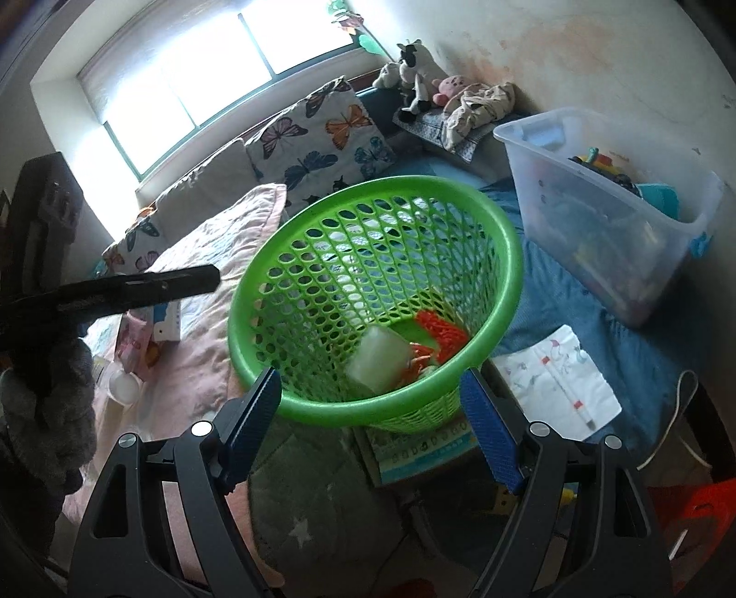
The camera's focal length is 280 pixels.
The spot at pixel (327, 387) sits 33.1 cm from the camera.
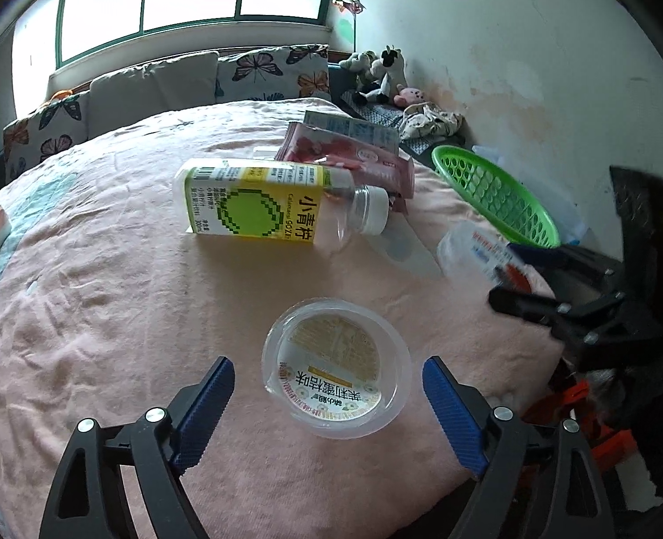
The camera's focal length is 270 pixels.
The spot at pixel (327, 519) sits 8.7 cm from the camera.
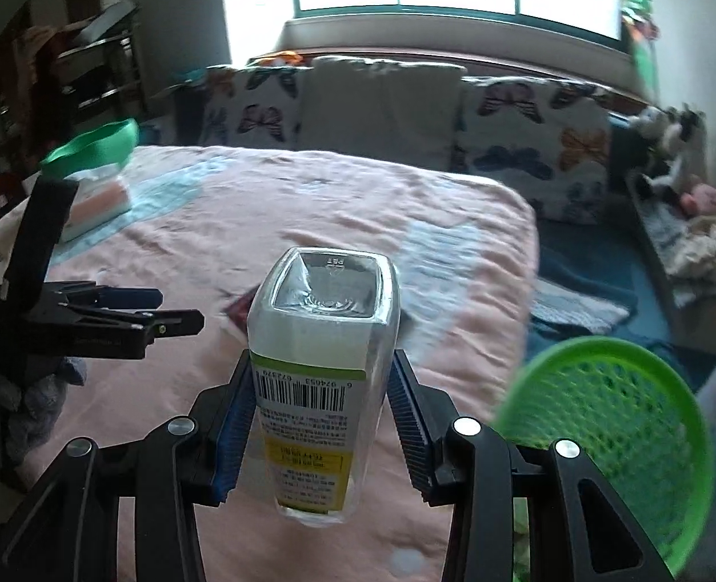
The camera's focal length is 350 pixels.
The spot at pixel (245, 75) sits 117.0 cm from the camera.
